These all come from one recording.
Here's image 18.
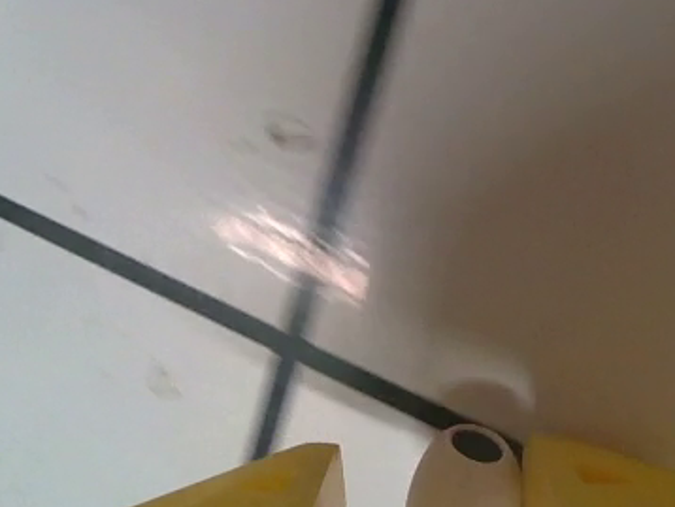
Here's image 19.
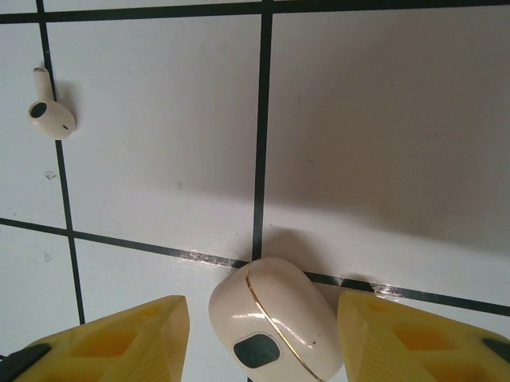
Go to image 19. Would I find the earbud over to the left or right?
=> Left.
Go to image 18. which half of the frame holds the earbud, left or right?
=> Right.
